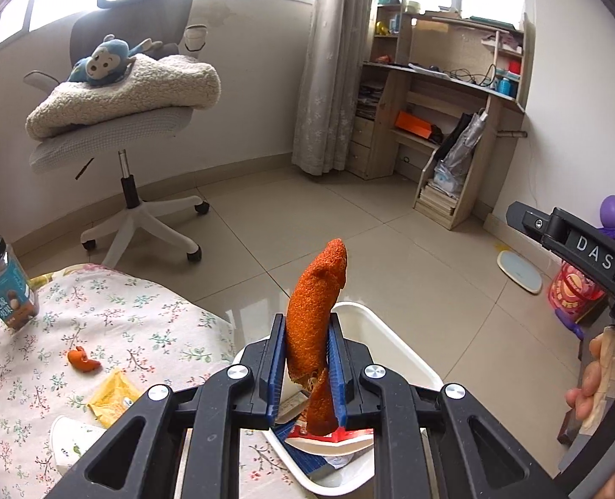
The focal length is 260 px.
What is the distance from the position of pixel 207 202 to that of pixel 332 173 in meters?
0.758

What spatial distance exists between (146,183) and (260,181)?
0.606 metres

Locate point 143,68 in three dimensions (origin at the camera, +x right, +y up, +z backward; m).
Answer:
(-0.378, 0.427, -0.407)

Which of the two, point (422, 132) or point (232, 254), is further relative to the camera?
point (422, 132)

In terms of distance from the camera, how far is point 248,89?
1154mm

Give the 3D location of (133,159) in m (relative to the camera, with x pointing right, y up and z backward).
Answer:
(-0.824, 0.436, -0.992)

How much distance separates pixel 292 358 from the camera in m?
0.100

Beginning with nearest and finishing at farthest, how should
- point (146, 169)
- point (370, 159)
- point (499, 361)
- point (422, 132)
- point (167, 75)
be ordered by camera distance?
point (167, 75) < point (499, 361) < point (146, 169) < point (422, 132) < point (370, 159)

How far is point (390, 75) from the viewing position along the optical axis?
3.804ft

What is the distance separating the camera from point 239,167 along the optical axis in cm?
136.8

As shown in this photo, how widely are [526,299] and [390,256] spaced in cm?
64.9

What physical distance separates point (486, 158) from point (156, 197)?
1.678m

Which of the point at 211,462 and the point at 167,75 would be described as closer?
the point at 211,462

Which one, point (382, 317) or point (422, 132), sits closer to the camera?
point (382, 317)

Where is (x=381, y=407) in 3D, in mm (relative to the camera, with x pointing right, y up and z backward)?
(21, -45, -62)

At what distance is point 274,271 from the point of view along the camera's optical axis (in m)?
0.828

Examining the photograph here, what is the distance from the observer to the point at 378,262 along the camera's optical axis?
0.913 metres

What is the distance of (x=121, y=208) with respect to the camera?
1050mm

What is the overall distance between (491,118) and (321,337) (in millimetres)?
1243

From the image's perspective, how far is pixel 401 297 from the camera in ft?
2.573

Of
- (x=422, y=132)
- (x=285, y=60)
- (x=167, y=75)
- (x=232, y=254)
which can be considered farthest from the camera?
(x=422, y=132)

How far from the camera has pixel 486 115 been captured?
77.7 cm

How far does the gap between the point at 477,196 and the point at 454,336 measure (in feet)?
3.158
